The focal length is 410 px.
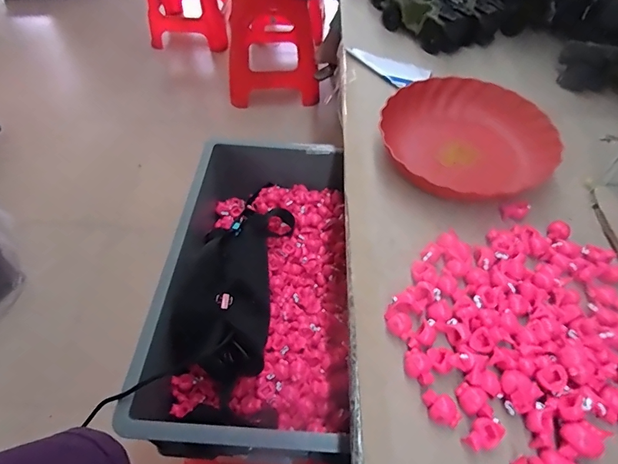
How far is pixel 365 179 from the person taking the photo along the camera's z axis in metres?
0.589

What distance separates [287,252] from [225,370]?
0.250 metres

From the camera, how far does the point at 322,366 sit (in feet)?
1.943

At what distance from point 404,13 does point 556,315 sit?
0.645 metres

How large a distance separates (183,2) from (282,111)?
91.5 centimetres

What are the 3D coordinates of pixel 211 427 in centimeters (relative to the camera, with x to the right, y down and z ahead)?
(-11.3, 22.5, 47.6)

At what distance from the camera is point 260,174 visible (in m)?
0.814

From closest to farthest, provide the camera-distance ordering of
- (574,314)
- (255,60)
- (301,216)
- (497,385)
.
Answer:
(497,385), (574,314), (301,216), (255,60)

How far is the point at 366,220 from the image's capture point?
0.548 meters

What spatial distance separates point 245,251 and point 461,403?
35.9 cm

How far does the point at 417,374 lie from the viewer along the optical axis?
1.345ft

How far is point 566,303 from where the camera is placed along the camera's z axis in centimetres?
45.2

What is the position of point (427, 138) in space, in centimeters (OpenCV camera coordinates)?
(18.5, -14.6, 64.7)

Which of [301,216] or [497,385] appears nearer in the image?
[497,385]

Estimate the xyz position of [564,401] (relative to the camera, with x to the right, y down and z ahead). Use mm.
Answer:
(236, 157, 381)

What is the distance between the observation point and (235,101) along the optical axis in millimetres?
1903

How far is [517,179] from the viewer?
58.2 centimetres

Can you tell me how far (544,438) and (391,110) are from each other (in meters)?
0.453

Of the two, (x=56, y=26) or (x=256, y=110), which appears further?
(x=56, y=26)

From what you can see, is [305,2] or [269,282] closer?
[269,282]

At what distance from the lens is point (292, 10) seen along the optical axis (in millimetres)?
1731

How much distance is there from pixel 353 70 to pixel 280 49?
1.544 meters

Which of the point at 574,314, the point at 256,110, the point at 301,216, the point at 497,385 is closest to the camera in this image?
the point at 497,385
